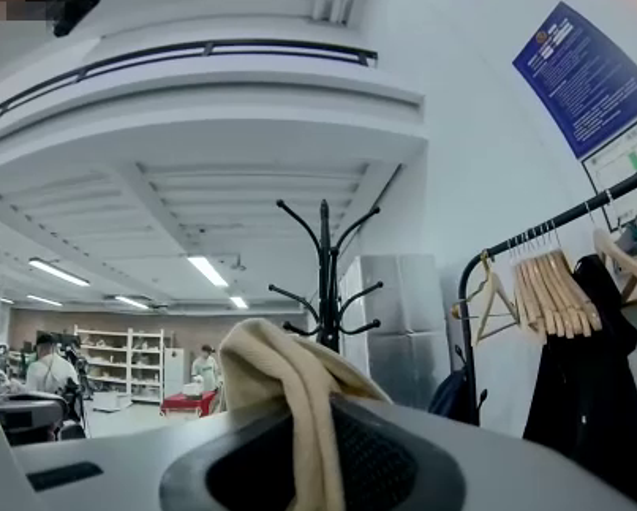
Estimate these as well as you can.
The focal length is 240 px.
Query: distance camera the surface at (414, 374)
Tell me briefly.
Result: Somewhere near 81.3cm.
Query: Work out how much farther the surface at (403, 192) lies from the camera than the surface at (519, 102) does. Tell me briefly.
Result: 89.9cm.
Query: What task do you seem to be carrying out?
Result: I seem to be handling a beige piece of cloth or clothing near some stands for hanging clothes.
Query: Which one is deeper in the image, the surface at (141, 177) or the coat rack @ (324, 272)? Tell me briefly.
Result: The surface at (141, 177) sits farther back.
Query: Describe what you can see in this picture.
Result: A beige cloth is draped close to the camera in a large white room, with a black branching coat stand, a rail of wooden hangers and dark clothes on the right, and people and white shelves in the background.
